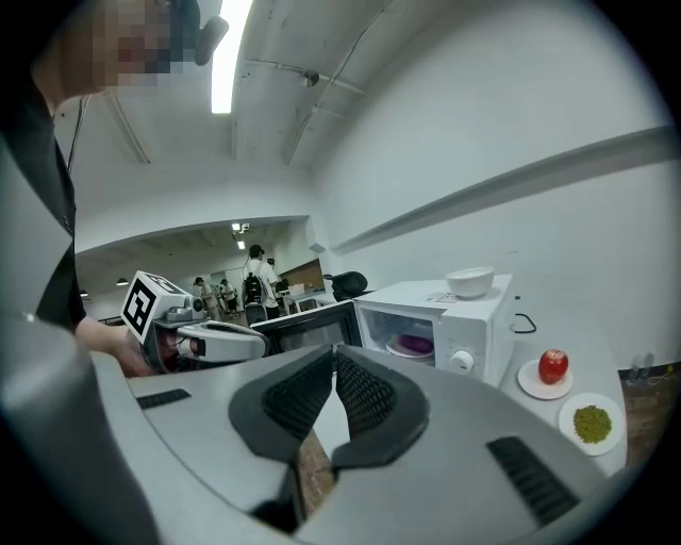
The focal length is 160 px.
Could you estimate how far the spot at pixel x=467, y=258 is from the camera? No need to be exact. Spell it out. one hundred seven centimetres
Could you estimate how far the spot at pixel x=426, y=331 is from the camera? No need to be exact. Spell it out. fifty-seven centimetres
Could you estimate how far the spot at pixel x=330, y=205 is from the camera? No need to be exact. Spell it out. two hundred fifty-two centimetres
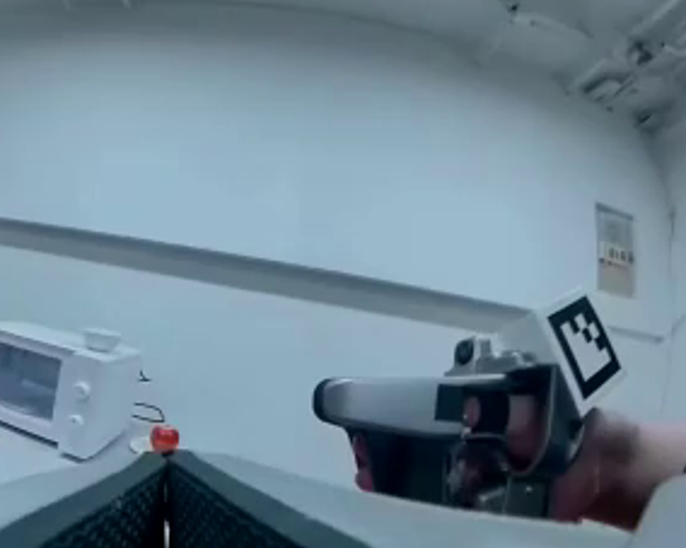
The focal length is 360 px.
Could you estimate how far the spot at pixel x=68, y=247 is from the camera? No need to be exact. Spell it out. one hundred sixty-four centimetres
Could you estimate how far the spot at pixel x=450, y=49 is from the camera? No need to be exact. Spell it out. two hundred thirty-two centimetres
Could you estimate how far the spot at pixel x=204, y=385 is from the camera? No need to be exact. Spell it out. one hundred seventy-five centimetres
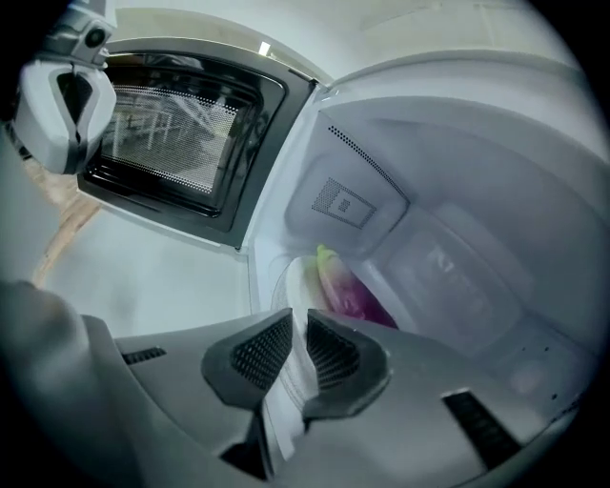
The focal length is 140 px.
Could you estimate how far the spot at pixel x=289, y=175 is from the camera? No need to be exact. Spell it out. sixteen centimetres
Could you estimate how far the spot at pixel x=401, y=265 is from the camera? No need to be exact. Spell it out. twenty-seven centimetres
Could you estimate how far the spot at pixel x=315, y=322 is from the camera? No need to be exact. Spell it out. ten centimetres
